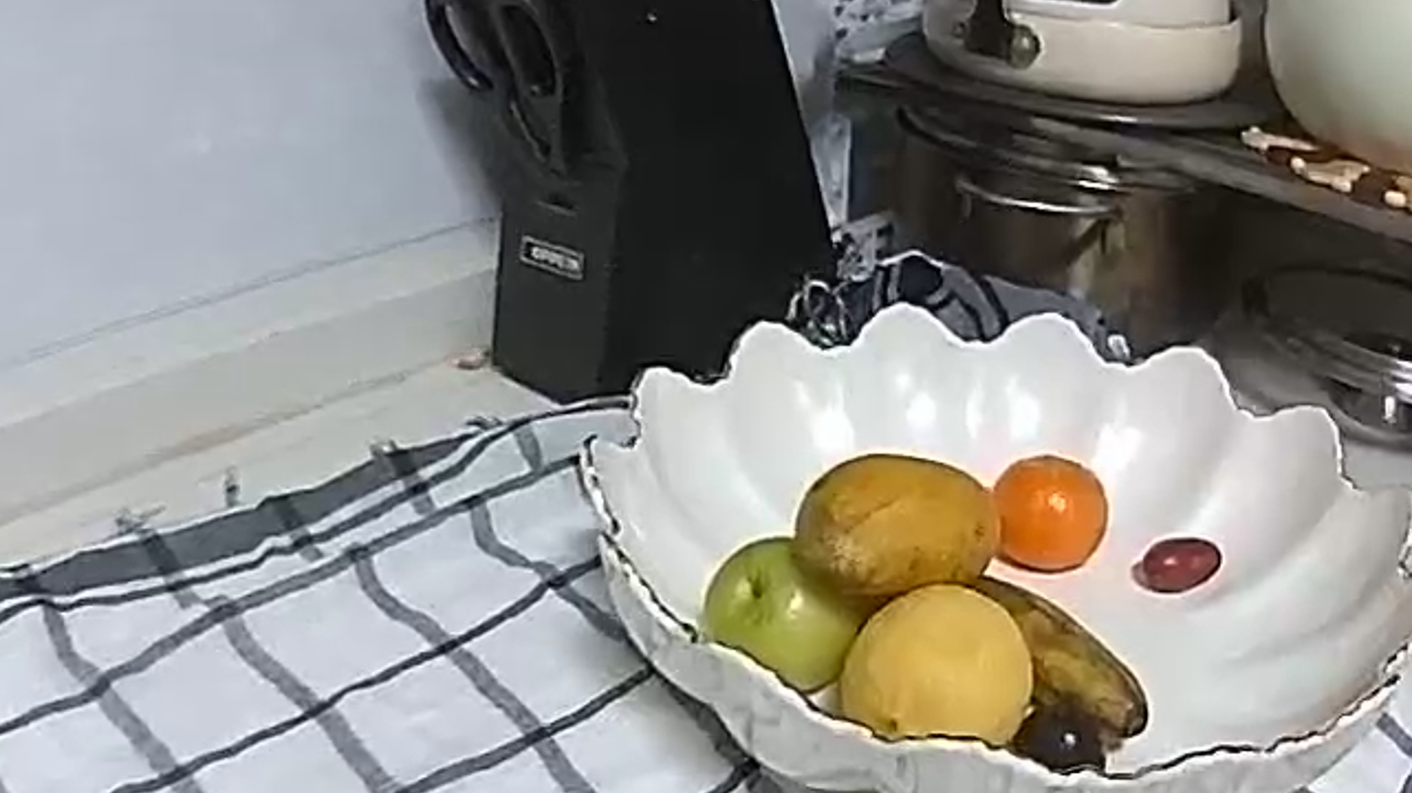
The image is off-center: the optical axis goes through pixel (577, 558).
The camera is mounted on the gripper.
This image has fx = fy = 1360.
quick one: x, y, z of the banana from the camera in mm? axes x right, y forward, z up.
(157, 393, -23)
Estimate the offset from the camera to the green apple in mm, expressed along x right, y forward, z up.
(61, 401, -7)
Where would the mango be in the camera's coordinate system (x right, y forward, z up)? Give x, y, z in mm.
(93, 386, 17)
